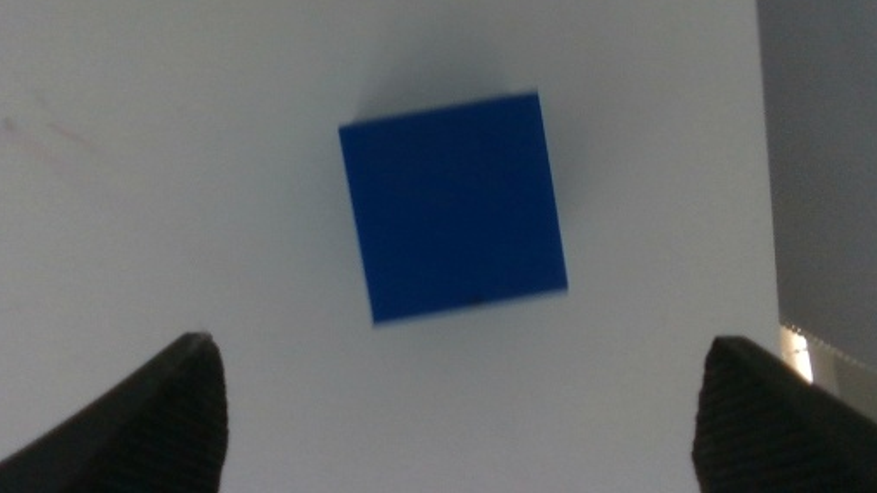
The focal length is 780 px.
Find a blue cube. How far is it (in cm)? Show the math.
Location: (454, 204)
Edge pixels: (356, 225), (553, 190)
Size in the image = sqrt((553 - 356)^2 + (225 - 190)^2) = 200 px
Physical size ≈ 4.9 cm
Depth = focal length * physical size / size in the image = 780 * 4.9 / 200 = 19.1 cm
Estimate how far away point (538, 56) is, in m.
0.24
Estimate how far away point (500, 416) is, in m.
0.25
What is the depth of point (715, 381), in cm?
11.2
